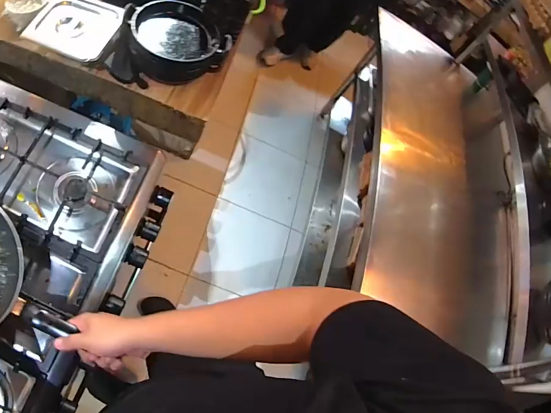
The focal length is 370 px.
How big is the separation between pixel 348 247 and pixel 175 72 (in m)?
0.88

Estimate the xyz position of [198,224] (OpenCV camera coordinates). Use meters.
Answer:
(-0.325, 0.078, 1.565)

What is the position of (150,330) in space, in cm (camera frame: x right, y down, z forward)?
(-15.5, 16.7, 45.3)

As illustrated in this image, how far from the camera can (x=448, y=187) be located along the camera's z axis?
50.44 inches

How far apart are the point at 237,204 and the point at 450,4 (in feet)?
7.86

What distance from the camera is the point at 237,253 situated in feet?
5.23

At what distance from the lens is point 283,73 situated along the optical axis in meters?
2.07

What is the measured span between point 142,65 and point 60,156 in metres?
0.26

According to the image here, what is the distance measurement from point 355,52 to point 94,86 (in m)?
2.15

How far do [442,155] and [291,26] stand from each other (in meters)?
1.49

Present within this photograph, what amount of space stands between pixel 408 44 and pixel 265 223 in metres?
1.13

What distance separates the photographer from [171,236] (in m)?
1.51

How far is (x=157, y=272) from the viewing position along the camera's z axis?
56.32 inches

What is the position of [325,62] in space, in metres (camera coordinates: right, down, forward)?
(0.358, -0.884, 2.241)

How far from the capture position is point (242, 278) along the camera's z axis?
156.0 cm

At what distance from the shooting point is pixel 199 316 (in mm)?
447

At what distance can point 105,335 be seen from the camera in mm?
455

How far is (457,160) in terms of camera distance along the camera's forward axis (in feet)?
4.33
